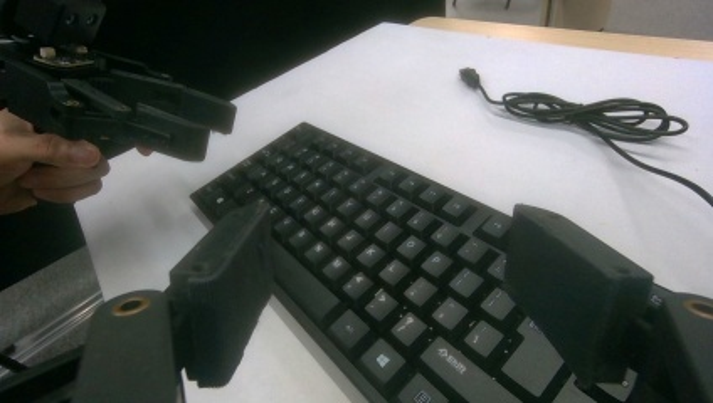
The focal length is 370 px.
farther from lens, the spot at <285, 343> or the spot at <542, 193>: the spot at <542, 193>
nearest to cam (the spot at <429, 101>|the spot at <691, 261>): the spot at <691, 261>
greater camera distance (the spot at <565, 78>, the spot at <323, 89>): the spot at <323, 89>
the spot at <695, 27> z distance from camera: 62.9 in
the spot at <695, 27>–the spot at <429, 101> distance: 78.0 in
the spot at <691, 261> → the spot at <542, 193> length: 3.3 in
